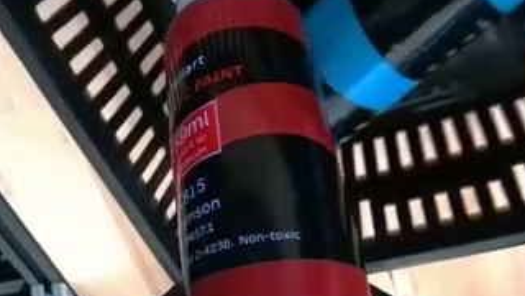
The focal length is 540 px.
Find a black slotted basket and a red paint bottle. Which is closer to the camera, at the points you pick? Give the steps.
Black slotted basket: pixel (122, 76), depth ≈ 15.6 cm
Red paint bottle: pixel (260, 158), depth ≈ 9.3 cm
Depths: 9.3 < 15.6
Closer: red paint bottle
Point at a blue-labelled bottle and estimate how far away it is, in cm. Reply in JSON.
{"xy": [432, 9], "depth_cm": 11.0}
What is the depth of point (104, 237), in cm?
24.1
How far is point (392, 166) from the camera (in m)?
0.166
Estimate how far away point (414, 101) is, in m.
0.170
